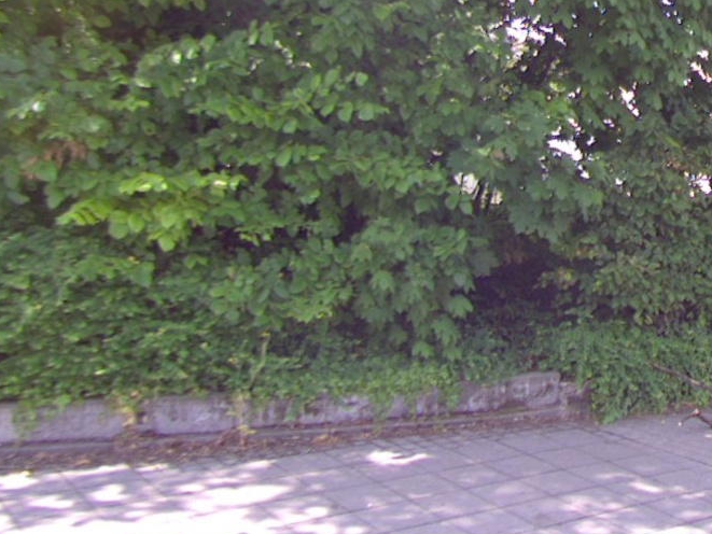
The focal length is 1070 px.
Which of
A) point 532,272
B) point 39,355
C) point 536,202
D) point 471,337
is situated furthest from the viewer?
point 532,272

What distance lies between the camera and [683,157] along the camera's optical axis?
22.0 feet

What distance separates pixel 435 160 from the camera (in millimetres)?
6389

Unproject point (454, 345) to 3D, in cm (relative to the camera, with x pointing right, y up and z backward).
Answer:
(60, -45, -642)

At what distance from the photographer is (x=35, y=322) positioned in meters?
5.75

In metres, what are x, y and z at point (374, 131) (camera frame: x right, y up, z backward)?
(0.13, 0.85, -7.08)

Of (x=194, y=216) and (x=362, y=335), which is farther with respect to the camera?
(x=362, y=335)

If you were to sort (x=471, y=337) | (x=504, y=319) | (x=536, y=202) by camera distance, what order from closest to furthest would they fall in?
(x=536, y=202) < (x=471, y=337) < (x=504, y=319)

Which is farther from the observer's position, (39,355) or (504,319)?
(504,319)

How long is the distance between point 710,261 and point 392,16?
2.66 m

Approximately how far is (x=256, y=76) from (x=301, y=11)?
462mm

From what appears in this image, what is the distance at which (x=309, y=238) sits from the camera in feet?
20.4

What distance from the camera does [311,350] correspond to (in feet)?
21.0

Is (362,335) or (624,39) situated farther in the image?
(362,335)

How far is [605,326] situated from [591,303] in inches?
7.8

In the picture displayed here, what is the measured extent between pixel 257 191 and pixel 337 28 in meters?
1.01

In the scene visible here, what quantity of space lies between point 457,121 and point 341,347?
145 centimetres

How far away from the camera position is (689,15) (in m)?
6.73

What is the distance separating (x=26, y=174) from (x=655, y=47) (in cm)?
359

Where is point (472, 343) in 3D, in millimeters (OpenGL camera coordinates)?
(735, -459, -6684)

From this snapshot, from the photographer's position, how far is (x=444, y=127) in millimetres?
6259

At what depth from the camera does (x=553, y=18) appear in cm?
732

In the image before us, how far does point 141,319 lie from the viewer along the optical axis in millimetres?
5976
